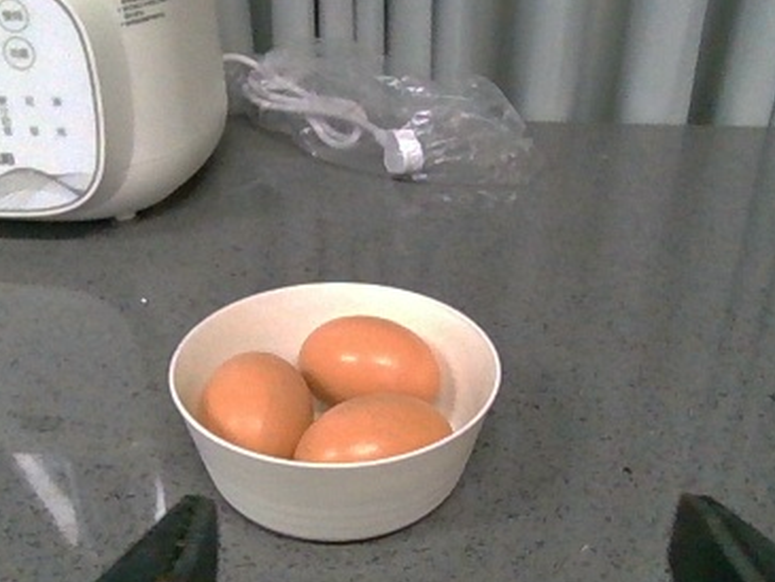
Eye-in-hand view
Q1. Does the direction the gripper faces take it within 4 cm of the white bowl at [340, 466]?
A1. no

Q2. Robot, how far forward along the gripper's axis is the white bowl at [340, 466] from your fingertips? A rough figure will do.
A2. 13 cm

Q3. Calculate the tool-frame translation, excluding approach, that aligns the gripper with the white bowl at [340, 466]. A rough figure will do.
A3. left 1 cm, down 10 cm

